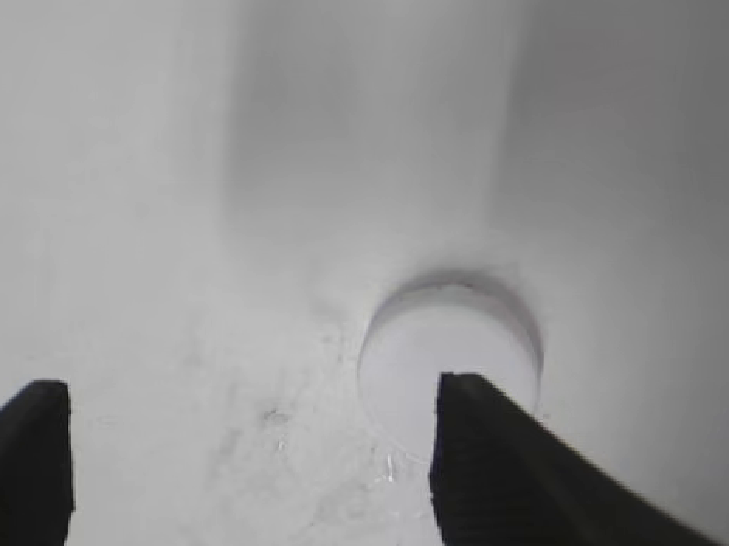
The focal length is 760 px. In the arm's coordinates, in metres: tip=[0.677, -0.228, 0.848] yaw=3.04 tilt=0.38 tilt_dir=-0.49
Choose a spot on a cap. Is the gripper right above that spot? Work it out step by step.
Cap: pixel (450, 349)
Spot straight below the gripper: (345, 304)
Offset right in the picture ≈ 0.025 m
Offset up in the picture ≈ -0.008 m
Picture right, in the arm's axes = (cos(yaw), sin(yaw)) = (cos(3.04), sin(3.04)) = (-0.995, 0.101)
Picture up, in the arm's axes = (-sin(yaw), cos(yaw)) = (-0.101, -0.995)
Move = offset right · picture right + offset up · picture up = 0.025 · (-0.995, 0.101) + (-0.008) · (-0.101, -0.995) = (-0.024, 0.010) m
Goal = tip + move = (0.677, -0.228) + (-0.024, 0.010) = (0.653, -0.218) m
Distance to move = √((-0.024)² + 0.010²) = 0.026 m
Lined up (within 0.02 m)? 0.026 ≥ 0.02, so no
